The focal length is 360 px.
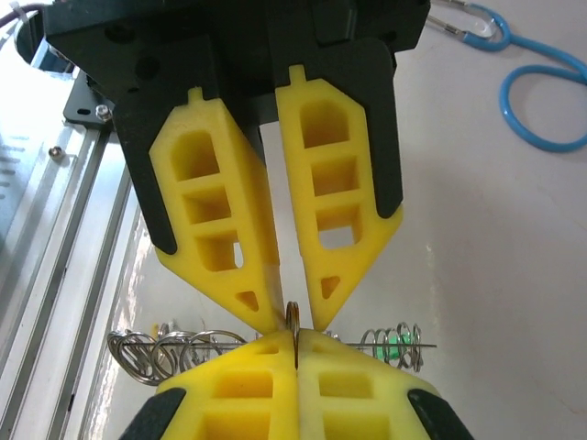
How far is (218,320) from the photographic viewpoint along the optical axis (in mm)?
264

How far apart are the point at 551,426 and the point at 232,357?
1.000ft

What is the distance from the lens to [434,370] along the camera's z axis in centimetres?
26.9

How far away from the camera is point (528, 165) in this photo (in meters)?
0.354

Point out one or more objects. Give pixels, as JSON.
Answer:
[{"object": "green key", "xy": [393, 350]}]

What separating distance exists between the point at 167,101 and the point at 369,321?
237mm

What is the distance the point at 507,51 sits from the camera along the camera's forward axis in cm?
41.4

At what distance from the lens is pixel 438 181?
334mm

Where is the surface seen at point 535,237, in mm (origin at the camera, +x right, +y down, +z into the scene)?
(221, 16, 324)

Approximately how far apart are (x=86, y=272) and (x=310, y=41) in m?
0.256

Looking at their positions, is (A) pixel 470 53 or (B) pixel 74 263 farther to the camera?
(A) pixel 470 53

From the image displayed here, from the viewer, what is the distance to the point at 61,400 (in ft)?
0.768

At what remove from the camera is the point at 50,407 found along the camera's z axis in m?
0.232

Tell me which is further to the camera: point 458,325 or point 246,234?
point 458,325

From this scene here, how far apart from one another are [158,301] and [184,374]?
0.698 ft

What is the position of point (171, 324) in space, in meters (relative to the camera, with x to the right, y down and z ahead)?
(-0.087, 0.076, 0.259)

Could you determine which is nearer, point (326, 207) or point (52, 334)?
point (326, 207)

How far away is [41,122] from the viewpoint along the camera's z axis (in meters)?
0.308
